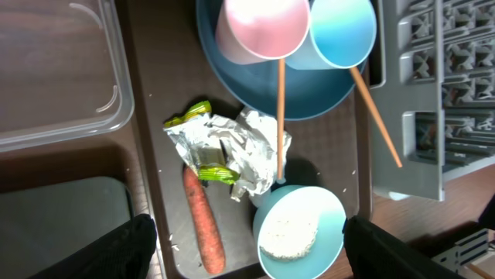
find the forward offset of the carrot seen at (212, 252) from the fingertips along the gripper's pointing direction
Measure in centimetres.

12.3

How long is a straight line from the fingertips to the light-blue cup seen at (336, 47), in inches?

9.3

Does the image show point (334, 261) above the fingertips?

no

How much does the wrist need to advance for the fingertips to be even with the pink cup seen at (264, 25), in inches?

7.0

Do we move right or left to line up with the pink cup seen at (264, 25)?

right

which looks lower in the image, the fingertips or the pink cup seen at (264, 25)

the fingertips

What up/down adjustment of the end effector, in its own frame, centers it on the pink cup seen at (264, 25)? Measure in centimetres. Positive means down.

-6.5

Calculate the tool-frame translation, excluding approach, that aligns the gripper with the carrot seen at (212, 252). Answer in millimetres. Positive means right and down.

(-40, 161)

